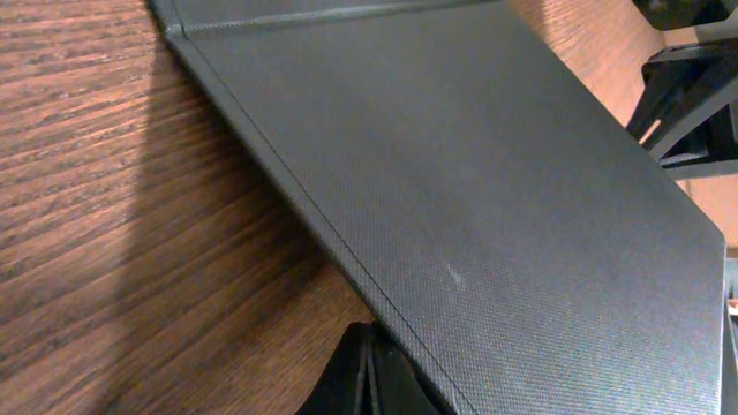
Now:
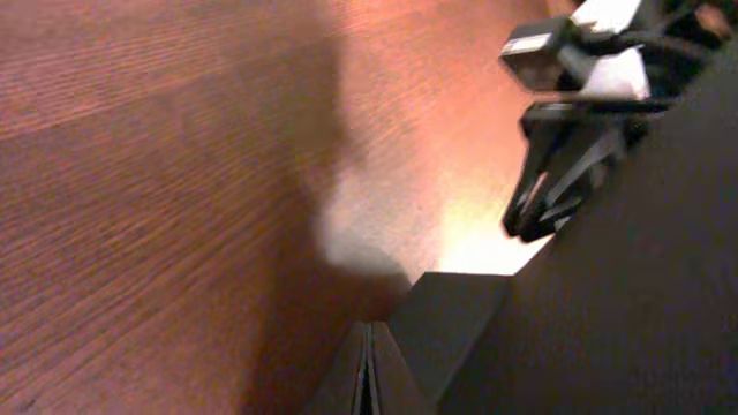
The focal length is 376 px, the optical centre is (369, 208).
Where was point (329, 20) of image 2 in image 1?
out of view
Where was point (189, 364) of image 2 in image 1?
hidden
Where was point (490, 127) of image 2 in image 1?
[617, 87]
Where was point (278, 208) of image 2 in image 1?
hidden
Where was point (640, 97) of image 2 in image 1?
out of view
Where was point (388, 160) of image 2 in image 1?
hidden
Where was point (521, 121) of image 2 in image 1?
moved
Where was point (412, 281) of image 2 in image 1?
hidden
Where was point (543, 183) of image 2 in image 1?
moved
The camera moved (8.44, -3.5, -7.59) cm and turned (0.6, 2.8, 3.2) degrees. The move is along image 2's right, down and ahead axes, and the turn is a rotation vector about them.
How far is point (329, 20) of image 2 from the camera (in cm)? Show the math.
In image 1: out of view, so can't triangulate
Estimated depth ≈ 30.9 cm
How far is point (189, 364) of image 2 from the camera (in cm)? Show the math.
In image 1: hidden, so can't triangulate
Estimated depth ≈ 19.9 cm
